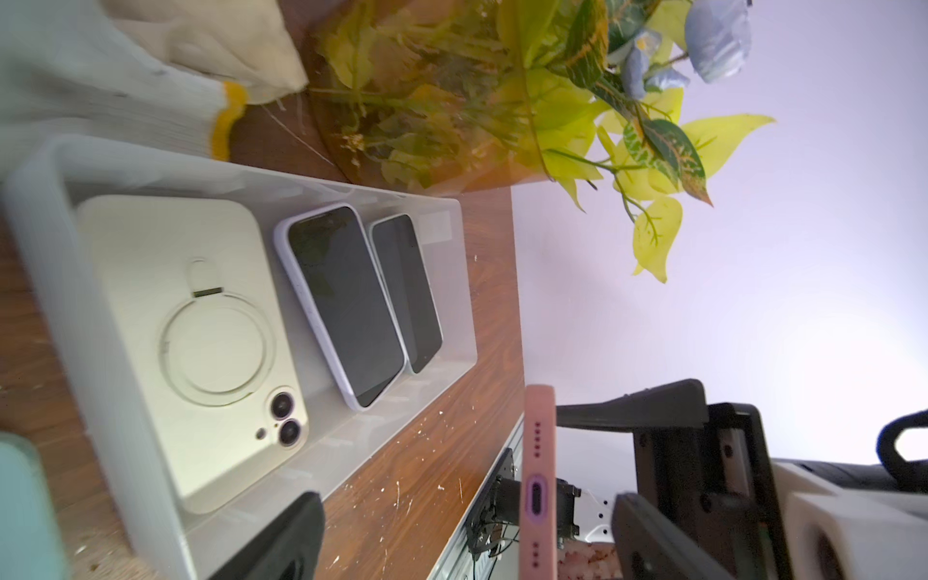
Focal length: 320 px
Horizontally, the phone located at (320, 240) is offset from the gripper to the left.
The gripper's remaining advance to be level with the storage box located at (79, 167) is 81 mm.
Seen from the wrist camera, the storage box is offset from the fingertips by 158 mm left.
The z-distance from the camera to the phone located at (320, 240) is 244 mm.
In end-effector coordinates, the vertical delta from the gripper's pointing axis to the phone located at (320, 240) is 19 mm up.
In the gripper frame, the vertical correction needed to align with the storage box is 76 mm up.
